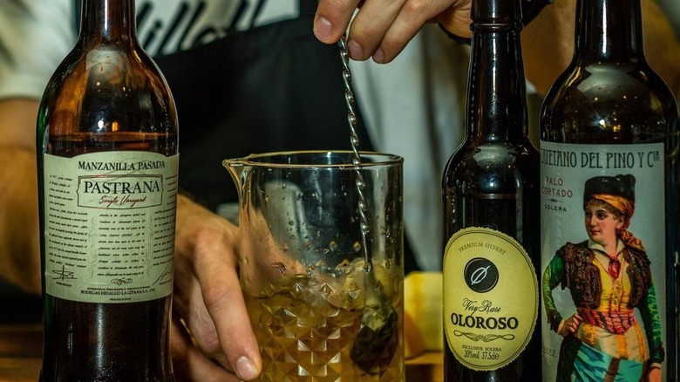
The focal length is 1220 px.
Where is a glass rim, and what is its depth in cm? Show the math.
Pixel: (316, 153)
Edges: (222, 162), (402, 159)
Size in pixels = √((402 - 222)² + (162 - 159)²) = 180 px
True size ≈ 10.3 cm
Distance from the camera = focal length × true size / size in pixels = 1220 × 10.3 / 180 = 69.8 cm
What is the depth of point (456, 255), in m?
0.633
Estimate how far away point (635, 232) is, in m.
0.596
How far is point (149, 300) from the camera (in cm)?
65.6
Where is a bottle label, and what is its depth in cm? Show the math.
Pixel: (110, 226)
Edges: (99, 301), (120, 151)
Size in pixels = √((120 - 99)² + (301 - 151)²) = 151 px
True size ≈ 8.0 cm
Distance from the camera = focal length × true size / size in pixels = 1220 × 8.0 / 151 = 64.6 cm
